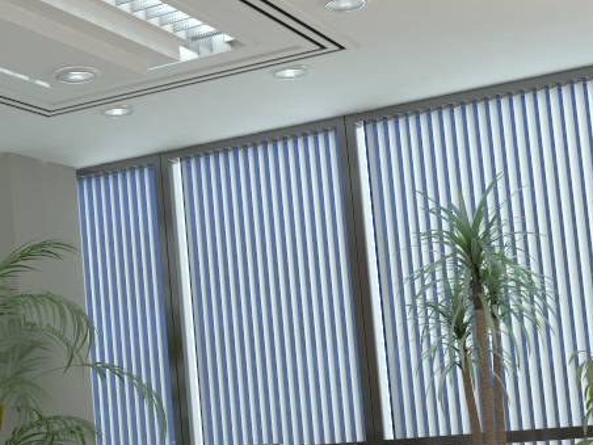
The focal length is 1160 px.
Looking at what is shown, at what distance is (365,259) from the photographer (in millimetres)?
7955

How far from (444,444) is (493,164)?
74.6 inches

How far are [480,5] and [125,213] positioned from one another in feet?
12.7

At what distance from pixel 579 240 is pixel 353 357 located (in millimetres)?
1734

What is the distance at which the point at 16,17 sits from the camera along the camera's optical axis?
204 inches

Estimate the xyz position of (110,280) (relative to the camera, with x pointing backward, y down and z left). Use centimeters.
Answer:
(-895, 45, 144)

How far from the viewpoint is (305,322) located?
8235mm

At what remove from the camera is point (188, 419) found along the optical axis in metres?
8.43

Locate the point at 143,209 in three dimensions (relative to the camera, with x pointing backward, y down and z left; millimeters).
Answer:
(-8961, -97, 1180)

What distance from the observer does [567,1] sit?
6.15 metres

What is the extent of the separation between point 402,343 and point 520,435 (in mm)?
1028

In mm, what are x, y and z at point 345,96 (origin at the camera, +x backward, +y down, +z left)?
(-7638, -818, -322)

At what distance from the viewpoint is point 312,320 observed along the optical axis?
8250mm

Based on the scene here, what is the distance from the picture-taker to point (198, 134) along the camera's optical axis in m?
8.31

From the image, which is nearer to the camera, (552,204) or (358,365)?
(552,204)

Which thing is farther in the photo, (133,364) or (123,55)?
(133,364)

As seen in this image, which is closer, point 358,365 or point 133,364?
point 358,365

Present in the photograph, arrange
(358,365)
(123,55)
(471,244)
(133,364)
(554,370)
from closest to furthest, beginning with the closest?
(123,55), (471,244), (554,370), (358,365), (133,364)

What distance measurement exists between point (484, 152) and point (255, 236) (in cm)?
182

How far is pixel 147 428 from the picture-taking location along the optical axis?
871 centimetres

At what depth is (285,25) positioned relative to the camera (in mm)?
6091

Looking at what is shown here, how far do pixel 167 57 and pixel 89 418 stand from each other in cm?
357

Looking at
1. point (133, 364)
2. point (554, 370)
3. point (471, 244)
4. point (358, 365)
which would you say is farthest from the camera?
point (133, 364)
